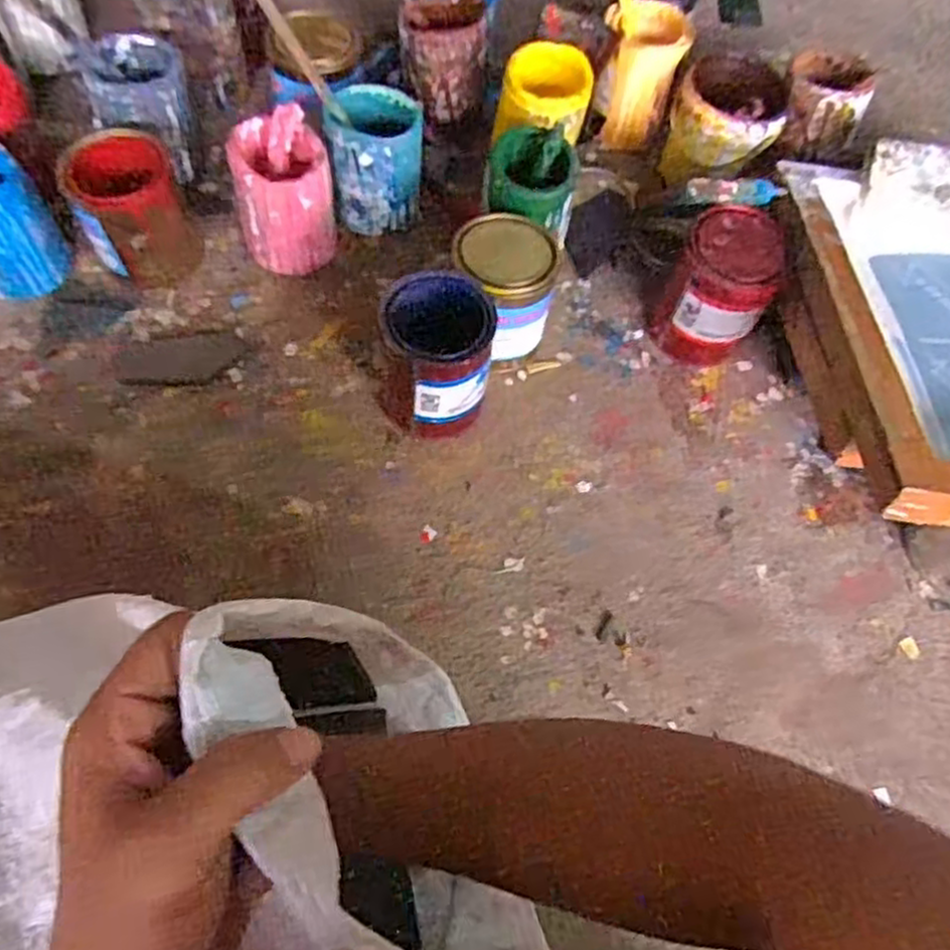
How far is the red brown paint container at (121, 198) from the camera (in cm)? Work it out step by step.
Edge pixels: (98, 131), (159, 287)
Actual size: about 18.3 cm
Size in pixels = sqrt((159 - 98)^2 + (287 - 131)^2) = 168 px
Focal length: about 750 px
Distance from the camera = focal length * actual size / size in pixels = 750 * 18.3 / 168 = 81.7 cm
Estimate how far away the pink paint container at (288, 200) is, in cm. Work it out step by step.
Edge pixels: (274, 108), (306, 275)
Actual size: about 18.5 cm
Size in pixels = sqrt((306 - 274)^2 + (275 - 108)^2) = 170 px
Distance from the camera = focal length * actual size / size in pixels = 750 * 18.5 / 170 = 81.6 cm
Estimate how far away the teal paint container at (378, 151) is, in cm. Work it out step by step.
Edge pixels: (372, 84), (372, 237)
Actual size: about 17.4 cm
Size in pixels = 237 - 84 = 153 px
Distance from the camera = focal length * actual size / size in pixels = 750 * 17.4 / 153 = 85.3 cm
